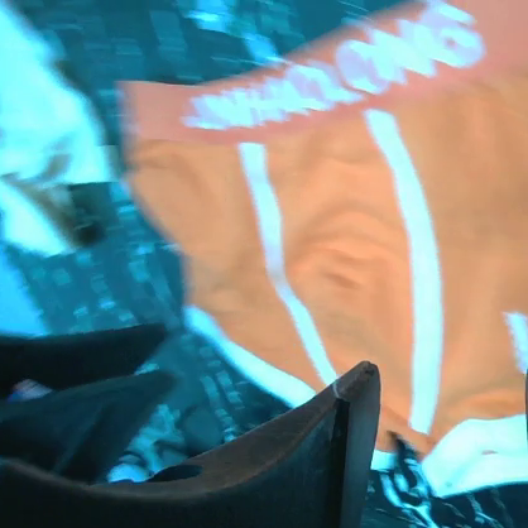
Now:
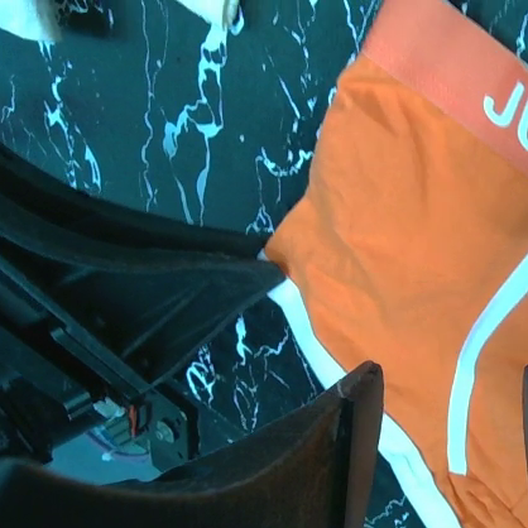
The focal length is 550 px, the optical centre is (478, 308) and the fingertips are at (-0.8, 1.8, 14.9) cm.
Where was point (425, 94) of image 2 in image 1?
[162, 138]
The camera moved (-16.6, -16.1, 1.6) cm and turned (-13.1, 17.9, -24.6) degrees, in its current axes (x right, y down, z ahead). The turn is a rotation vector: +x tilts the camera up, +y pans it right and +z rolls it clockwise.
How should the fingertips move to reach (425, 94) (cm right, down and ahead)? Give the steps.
In image 1: (162, 138)
Lens distortion: small
With the camera's turn undone = (162, 138) rotated by (13.1, -17.9, 24.6) degrees = (-11, -310)
Shift in x = -11 - 425 = -436 px
Pixels from centre = -11 - 478 = -489 px
Depth = (focal length · move right - pixels from centre · move ahead) / shift = (550 · (-16.6) - (-489) · 1.6) / (-436) = (-9130 - (-782.4)) / (-436) = -8347.6 / (-436) = 19.1 cm
Right of the camera = (x - centre x) · depth / focal length = (425 - 478) · 19.1 / 550 = -1.8 cm
Down from the camera = (y - centre y) · depth / focal length = (94 - 308) · 19.1 / 550 = -7.4 cm
Offset = (right, down, depth) - fingertips = (-1.8, -7.4, 19.1) - (-0.8, 1.8, 14.9) = (-1.0, -9.2, 4.2) cm
If I closed now, would that point be between the fingertips? no
